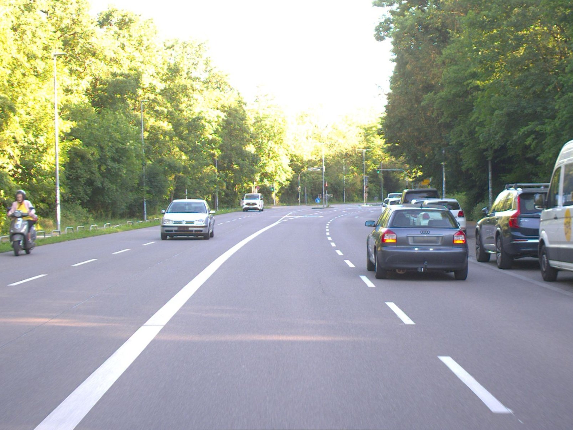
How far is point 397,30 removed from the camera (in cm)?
7576

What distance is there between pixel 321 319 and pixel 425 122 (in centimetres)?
5230

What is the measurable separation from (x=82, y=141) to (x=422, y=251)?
4609cm

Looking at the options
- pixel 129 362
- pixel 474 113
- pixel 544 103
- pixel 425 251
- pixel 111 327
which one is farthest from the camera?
pixel 474 113

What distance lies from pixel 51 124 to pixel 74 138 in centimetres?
1303

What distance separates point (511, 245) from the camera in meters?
26.5

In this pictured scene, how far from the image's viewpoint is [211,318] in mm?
15062

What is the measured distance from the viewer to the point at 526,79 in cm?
4330

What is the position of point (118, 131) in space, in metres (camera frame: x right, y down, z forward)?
(-9.97, -4.92, 72.94)

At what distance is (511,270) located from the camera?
1024 inches

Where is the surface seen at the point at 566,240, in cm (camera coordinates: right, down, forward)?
(492, 46, 2154)

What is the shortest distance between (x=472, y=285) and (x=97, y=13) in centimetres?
6224

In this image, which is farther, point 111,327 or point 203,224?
point 203,224

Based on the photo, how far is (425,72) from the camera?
221ft

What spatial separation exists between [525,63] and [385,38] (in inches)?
1301

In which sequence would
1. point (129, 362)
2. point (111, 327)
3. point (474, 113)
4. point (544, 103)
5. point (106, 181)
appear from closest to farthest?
point (129, 362)
point (111, 327)
point (544, 103)
point (474, 113)
point (106, 181)

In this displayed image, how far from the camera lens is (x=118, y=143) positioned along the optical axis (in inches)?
2908

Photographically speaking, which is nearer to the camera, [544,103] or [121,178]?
[544,103]

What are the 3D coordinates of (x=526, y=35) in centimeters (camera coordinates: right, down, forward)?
(853, -636, 4363)

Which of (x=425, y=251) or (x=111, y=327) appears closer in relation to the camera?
(x=111, y=327)

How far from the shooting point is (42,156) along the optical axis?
58.7m

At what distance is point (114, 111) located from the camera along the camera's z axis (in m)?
75.8

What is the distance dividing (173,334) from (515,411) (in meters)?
5.28
